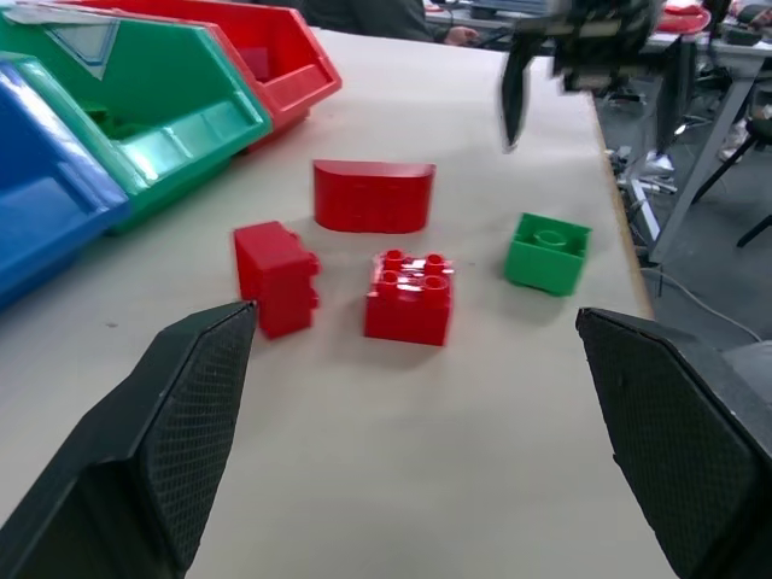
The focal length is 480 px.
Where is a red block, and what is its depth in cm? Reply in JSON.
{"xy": [408, 308], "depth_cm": 17.2}
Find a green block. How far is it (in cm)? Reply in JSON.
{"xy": [548, 250], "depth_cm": 20.1}
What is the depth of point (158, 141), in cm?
22.3
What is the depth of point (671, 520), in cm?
7.0
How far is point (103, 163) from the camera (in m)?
0.19
